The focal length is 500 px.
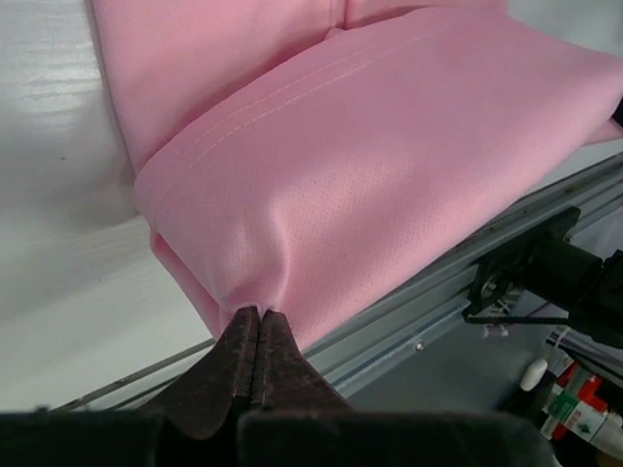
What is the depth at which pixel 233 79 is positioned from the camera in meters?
0.193

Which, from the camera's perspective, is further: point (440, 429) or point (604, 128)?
point (604, 128)

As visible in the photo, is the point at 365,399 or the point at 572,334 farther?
the point at 572,334

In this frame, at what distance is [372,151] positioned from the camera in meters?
0.174

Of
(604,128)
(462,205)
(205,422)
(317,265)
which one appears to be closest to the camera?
(205,422)

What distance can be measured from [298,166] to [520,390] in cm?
81.5

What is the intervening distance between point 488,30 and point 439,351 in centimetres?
34.8

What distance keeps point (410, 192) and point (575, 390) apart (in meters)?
1.050

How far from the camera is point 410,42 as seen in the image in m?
0.212

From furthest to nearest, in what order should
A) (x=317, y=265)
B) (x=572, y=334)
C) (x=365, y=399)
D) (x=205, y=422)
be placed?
(x=572, y=334)
(x=365, y=399)
(x=317, y=265)
(x=205, y=422)

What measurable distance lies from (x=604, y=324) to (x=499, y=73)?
1.149 feet

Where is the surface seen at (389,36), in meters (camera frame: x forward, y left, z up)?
(0.212, -0.032, 0.081)

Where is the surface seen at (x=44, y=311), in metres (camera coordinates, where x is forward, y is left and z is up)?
(0.181, 0.101, -0.029)

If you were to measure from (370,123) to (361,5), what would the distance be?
0.071m

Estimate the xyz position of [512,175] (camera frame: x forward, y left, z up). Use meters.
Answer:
(0.189, -0.073, 0.021)

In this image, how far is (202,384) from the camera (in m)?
0.086

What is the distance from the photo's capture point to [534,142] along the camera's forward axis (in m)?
0.196

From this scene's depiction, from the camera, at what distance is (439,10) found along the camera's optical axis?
0.234 meters

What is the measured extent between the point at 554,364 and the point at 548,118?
0.813 meters

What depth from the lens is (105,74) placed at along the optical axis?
0.528ft

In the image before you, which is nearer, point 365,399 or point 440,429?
point 440,429

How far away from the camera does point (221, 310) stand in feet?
0.498

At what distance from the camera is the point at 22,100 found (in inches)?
5.76
